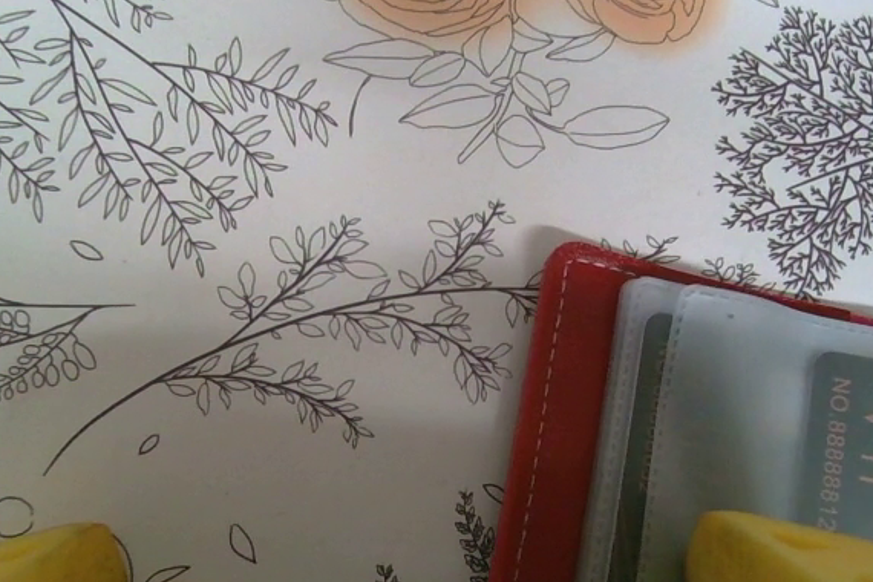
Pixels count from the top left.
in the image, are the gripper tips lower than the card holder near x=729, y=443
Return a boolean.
True
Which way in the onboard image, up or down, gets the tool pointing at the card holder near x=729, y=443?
Up
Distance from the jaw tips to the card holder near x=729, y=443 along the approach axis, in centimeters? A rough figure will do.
1 centimetre
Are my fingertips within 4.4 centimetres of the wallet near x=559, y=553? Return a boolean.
True
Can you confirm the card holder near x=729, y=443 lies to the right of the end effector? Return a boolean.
True
